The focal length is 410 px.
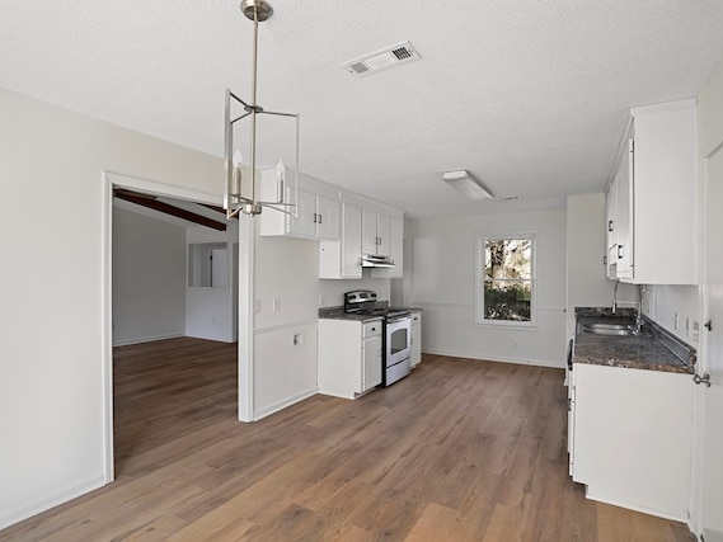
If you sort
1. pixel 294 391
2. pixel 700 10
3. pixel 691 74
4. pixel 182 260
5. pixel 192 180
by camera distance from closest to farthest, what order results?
pixel 700 10 → pixel 691 74 → pixel 192 180 → pixel 294 391 → pixel 182 260

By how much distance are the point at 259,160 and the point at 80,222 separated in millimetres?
1519

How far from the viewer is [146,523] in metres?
2.32

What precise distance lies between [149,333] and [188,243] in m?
2.15

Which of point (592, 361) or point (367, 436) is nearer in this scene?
point (592, 361)

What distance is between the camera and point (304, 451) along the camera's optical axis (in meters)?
3.28

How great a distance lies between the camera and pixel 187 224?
9164mm

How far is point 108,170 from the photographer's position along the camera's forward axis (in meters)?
2.76

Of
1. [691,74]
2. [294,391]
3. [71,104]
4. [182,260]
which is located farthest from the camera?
[182,260]

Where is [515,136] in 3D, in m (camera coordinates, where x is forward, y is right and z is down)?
(2.98, 1.13, -0.99)

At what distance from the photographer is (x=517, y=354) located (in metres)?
6.48

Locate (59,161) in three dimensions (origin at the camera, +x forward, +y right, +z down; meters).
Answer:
(2.51, -1.85, -0.67)

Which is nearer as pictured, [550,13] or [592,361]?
[550,13]

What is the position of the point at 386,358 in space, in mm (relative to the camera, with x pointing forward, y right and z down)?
(5119, 320, 1100)

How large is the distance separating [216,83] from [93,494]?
2646 mm

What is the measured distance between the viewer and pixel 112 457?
2.81 metres

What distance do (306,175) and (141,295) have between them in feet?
19.2

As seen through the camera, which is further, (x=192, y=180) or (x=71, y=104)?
(x=192, y=180)

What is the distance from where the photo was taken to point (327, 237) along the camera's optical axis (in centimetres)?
457

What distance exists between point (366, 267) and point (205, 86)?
11.4ft

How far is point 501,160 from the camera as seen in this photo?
361cm

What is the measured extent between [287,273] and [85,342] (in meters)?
2.02

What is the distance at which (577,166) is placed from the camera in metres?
3.80
